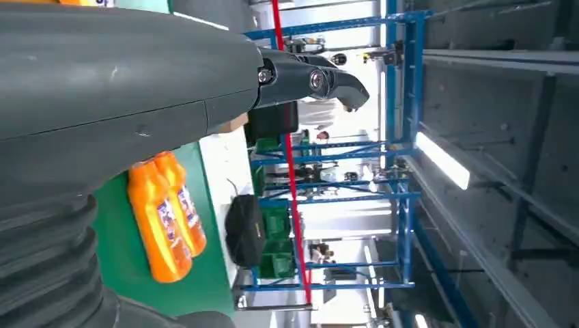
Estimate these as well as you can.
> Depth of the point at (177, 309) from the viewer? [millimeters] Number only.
812
